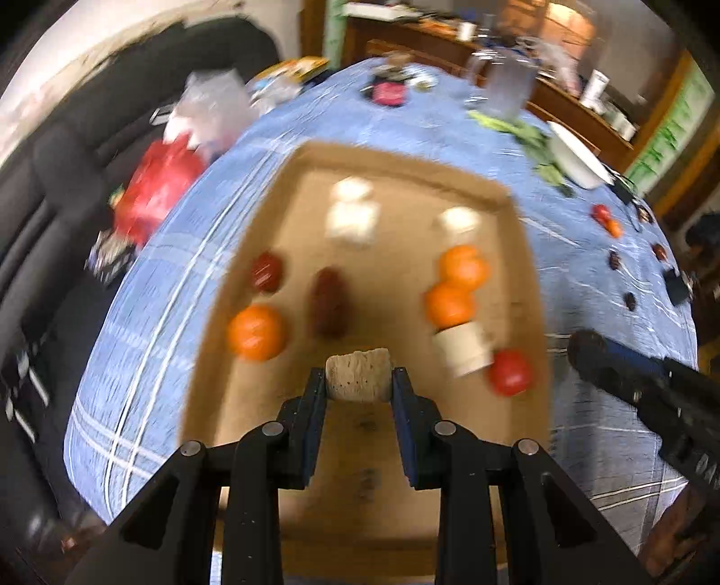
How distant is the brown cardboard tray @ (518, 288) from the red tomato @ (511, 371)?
approx. 7.6 centimetres
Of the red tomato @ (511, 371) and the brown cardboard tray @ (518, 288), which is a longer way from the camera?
the brown cardboard tray
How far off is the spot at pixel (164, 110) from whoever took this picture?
approx. 53.5 centimetres
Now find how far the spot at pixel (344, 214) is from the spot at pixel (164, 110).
approx. 87.2 centimetres
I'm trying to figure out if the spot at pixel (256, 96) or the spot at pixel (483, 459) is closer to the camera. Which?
the spot at pixel (483, 459)
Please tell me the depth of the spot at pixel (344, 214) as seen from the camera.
approx. 18.3 centimetres
